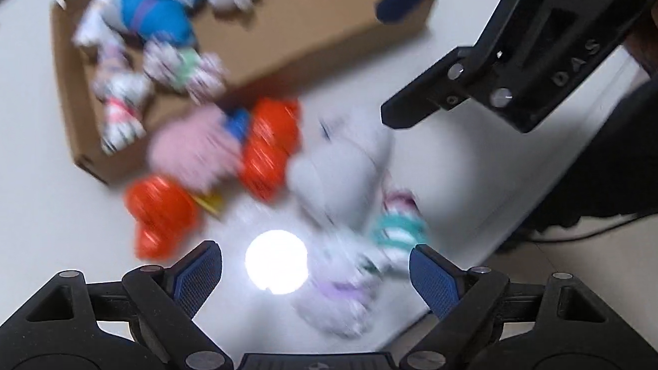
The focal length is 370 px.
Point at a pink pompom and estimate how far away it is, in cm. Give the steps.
Pixel: (192, 149)
Opposite edges: (161, 173), (231, 134)
Span in the image = √((231 - 161)² + (173 - 134)²) = 80 px
Actual span ≈ 5.2 cm
Distance from the camera = focal length × actual span / span in the image = 370 × 5.2 / 80 = 24.1 cm
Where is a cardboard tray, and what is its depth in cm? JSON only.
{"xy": [281, 61], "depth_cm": 24.4}
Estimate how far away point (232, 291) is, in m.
0.234
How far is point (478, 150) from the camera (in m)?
0.259
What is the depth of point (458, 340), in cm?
6.5
